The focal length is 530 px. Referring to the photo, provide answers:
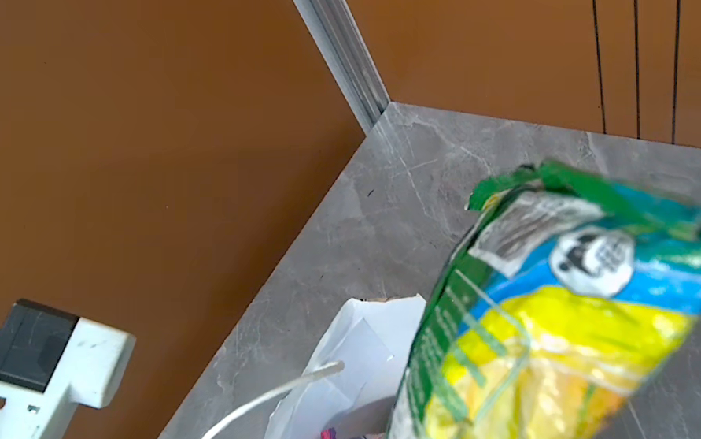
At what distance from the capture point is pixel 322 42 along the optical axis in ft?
2.38

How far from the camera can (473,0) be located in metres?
0.57

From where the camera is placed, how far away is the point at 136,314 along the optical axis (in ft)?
2.03

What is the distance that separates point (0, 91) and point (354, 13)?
1.324ft

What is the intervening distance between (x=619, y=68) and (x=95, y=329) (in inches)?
20.17

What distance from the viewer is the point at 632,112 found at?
1.819 feet

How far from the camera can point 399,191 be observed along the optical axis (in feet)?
2.27

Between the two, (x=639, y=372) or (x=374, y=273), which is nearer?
(x=639, y=372)

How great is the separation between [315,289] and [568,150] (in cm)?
34.0

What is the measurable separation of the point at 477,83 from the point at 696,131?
253mm

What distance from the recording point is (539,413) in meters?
0.07

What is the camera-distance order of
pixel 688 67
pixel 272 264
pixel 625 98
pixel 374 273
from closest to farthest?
pixel 688 67, pixel 625 98, pixel 374 273, pixel 272 264

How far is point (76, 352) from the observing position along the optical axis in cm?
22.9

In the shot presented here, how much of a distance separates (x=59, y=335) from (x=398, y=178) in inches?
20.47

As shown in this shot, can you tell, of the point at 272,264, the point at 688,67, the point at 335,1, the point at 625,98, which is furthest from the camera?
the point at 272,264

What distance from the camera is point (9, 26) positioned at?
1.605 feet

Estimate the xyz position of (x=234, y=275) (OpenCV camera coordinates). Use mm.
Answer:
(-147, 70, 702)

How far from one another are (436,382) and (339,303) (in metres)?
0.55

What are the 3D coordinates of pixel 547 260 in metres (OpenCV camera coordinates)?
(0.028, 0.006, 0.073)

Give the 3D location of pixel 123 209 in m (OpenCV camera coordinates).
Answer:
(-0.237, -0.008, 0.586)

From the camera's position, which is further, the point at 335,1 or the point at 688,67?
the point at 335,1

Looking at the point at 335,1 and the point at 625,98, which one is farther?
the point at 335,1

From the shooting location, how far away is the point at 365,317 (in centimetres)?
27.2
